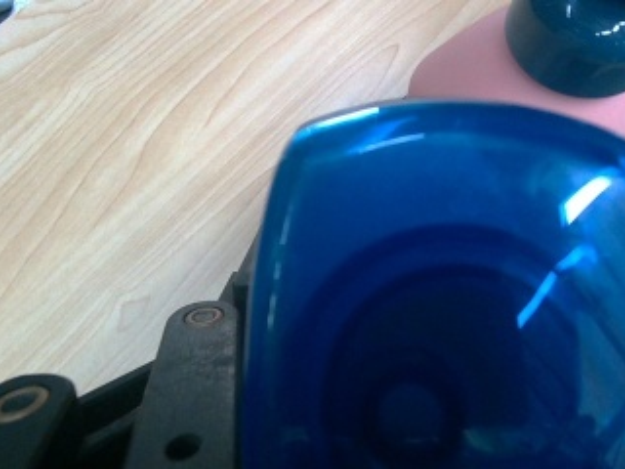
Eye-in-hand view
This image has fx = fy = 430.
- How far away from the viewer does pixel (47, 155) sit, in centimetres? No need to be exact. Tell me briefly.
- Close to 24 cm.
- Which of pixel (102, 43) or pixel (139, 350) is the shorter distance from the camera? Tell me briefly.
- Pixel (139, 350), it seems.
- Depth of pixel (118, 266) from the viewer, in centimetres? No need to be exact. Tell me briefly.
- Depth: 22 cm.
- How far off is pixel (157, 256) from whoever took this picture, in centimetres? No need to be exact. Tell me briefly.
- About 22 cm.
